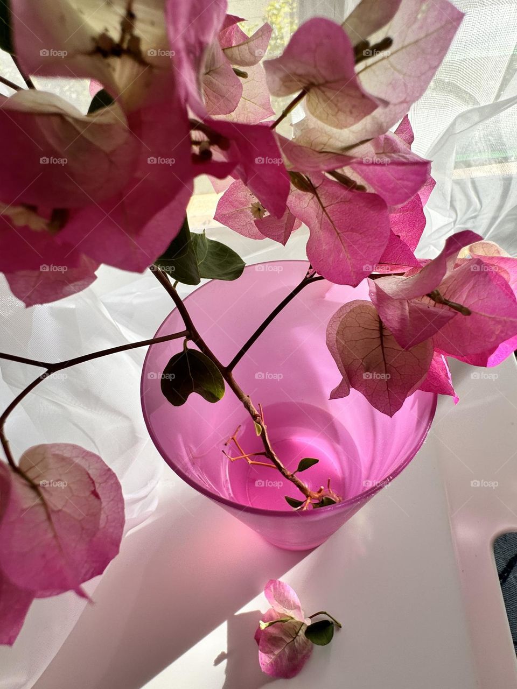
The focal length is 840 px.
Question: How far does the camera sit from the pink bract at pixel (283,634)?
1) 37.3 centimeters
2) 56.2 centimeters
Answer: 1) 37.3 centimeters

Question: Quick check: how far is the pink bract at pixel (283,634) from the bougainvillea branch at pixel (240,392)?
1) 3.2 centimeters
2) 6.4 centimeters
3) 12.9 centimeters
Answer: 3) 12.9 centimeters

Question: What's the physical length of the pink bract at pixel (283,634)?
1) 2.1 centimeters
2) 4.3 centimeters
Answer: 2) 4.3 centimeters

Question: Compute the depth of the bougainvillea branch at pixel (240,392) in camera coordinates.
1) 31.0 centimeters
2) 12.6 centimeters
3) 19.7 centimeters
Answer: 1) 31.0 centimeters

